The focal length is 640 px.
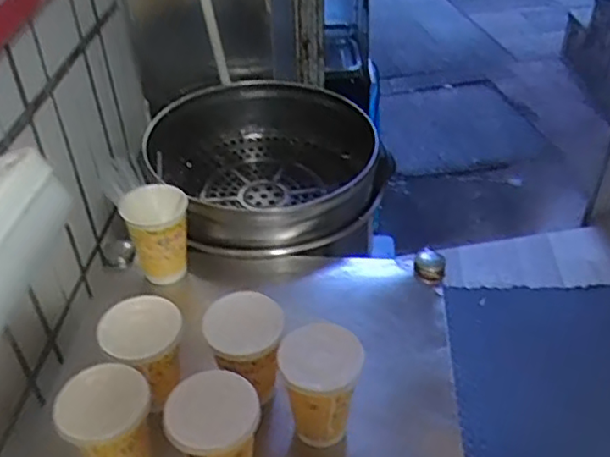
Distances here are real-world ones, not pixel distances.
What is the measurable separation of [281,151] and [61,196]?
2.562ft

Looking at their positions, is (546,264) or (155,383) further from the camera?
(546,264)

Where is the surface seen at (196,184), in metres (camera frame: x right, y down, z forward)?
(-0.173, -0.071, 1.021)

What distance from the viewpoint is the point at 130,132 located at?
1.01 meters

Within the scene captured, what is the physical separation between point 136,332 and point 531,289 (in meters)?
1.40

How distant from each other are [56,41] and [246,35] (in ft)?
1.09

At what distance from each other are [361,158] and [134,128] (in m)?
0.37

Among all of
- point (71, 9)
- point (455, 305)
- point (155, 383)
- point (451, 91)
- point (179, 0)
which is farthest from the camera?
point (451, 91)

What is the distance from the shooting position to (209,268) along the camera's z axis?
845 mm

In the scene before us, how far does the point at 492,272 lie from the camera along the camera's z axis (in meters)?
1.84

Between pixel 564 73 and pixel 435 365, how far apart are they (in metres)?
2.19

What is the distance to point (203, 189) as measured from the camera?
1004 mm

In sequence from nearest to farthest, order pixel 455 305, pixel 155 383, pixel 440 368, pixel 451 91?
pixel 155 383
pixel 440 368
pixel 455 305
pixel 451 91

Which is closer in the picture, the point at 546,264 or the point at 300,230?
the point at 300,230

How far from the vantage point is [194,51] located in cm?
101.1

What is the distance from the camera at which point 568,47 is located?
260.6 cm

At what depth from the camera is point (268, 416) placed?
0.63 m

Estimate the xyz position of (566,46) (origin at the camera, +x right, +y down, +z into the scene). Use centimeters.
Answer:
(106.5, -74.1, 262.0)

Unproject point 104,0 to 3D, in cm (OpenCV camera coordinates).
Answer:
(-28.3, -32.3, 90.9)

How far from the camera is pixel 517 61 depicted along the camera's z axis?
2.75m

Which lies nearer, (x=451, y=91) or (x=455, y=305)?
(x=455, y=305)

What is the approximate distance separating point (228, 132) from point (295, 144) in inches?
4.69

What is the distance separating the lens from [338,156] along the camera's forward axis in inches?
40.61
